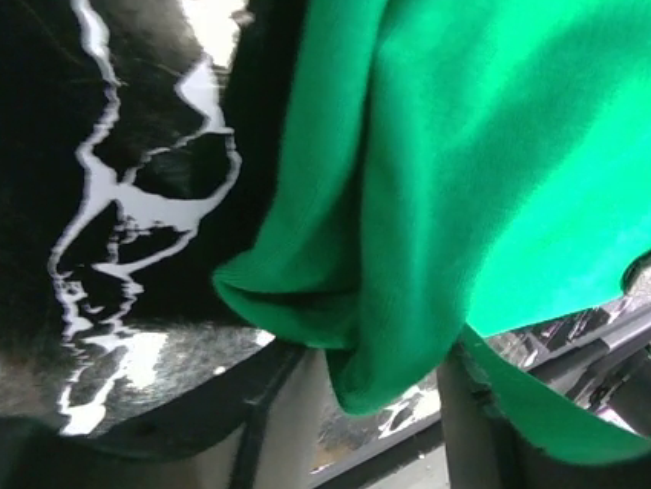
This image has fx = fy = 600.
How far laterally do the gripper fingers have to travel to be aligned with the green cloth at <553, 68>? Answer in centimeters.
Around 3.5cm to the right.
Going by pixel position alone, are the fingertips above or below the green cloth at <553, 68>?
In the camera image, the fingertips are below the green cloth at <553, 68>.
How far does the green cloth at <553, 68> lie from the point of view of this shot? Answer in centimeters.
11.3cm, roughly.
